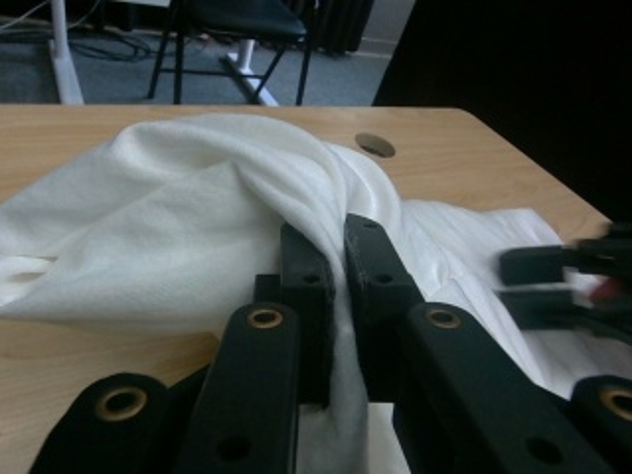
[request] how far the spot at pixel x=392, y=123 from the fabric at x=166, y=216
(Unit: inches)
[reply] 19.3 in
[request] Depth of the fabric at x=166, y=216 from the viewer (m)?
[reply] 0.109 m
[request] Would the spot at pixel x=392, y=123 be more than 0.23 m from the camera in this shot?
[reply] yep
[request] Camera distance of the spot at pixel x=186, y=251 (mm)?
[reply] 110 mm
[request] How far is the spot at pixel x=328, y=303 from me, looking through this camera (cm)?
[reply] 8.3 cm
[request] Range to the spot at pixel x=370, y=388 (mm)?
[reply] 84 mm
